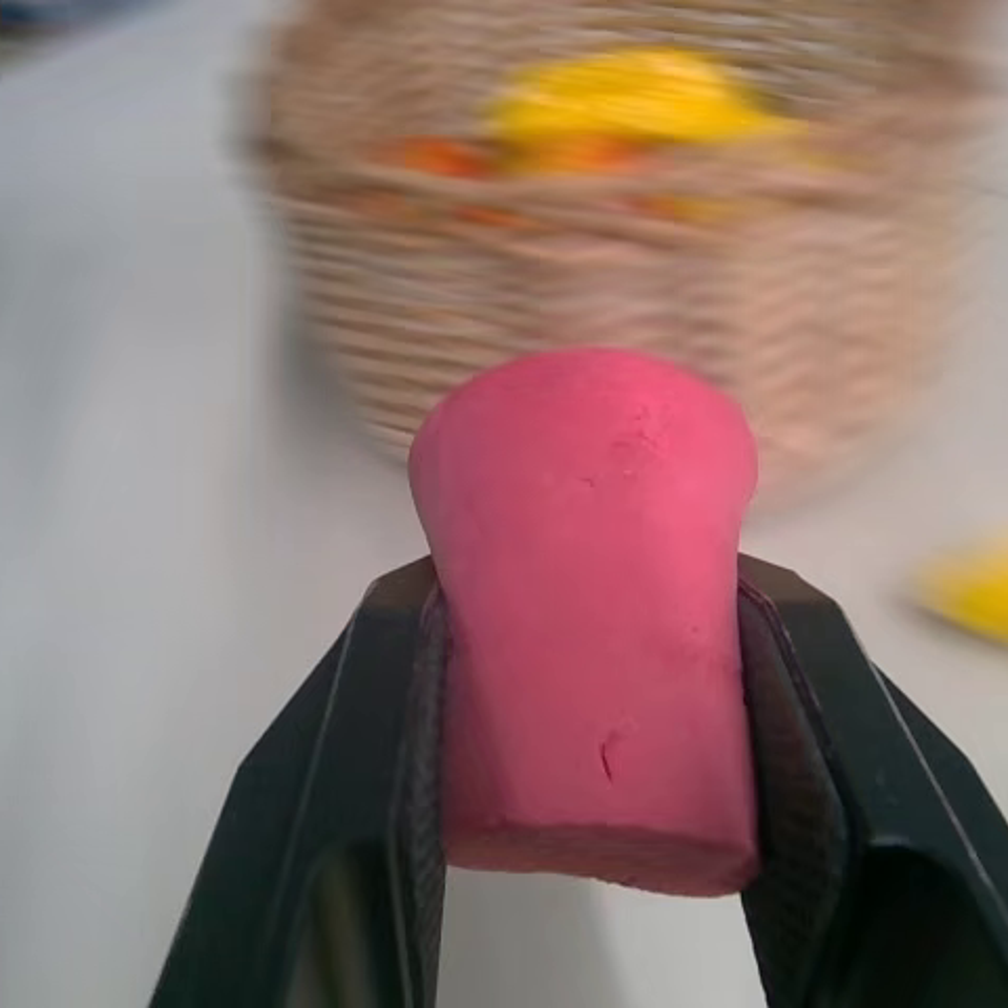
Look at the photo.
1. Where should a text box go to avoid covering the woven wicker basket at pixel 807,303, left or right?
left
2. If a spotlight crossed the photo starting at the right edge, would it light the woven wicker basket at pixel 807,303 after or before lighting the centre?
before
